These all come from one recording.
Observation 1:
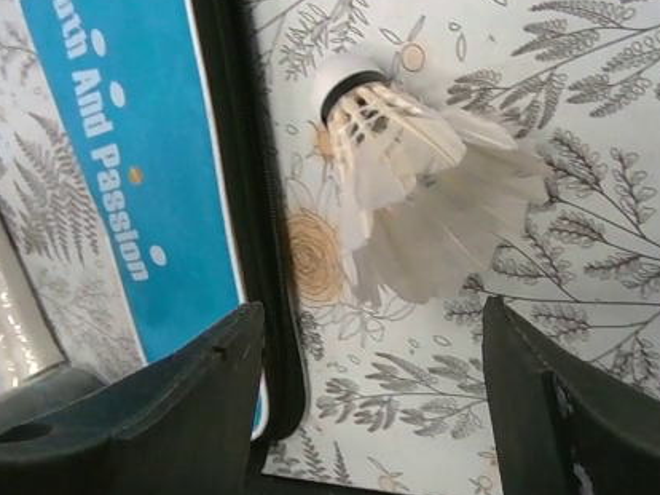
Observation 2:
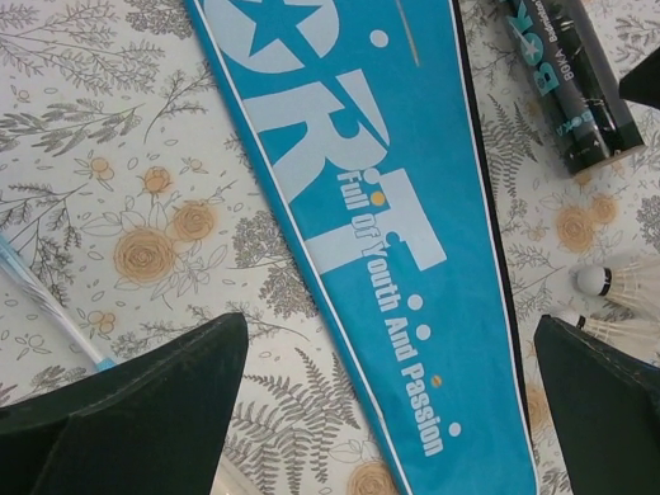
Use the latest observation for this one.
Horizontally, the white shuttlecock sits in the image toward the right.
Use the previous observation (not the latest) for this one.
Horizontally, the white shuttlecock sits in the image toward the right.
